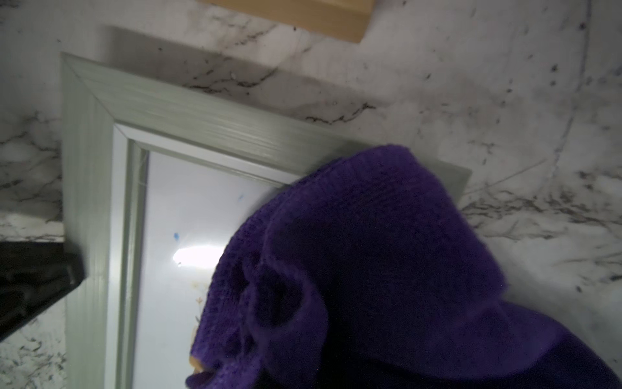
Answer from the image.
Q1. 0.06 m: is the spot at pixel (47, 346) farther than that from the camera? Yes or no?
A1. yes

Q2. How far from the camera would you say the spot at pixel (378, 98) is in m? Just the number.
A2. 0.084

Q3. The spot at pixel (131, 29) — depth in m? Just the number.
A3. 0.086

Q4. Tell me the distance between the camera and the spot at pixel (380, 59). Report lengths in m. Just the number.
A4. 0.081

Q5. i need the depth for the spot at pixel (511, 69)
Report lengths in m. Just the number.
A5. 0.080

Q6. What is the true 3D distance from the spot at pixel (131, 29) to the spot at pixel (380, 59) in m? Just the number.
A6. 0.098

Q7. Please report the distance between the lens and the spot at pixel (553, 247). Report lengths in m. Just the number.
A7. 0.093

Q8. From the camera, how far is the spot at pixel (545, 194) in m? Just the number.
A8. 0.089

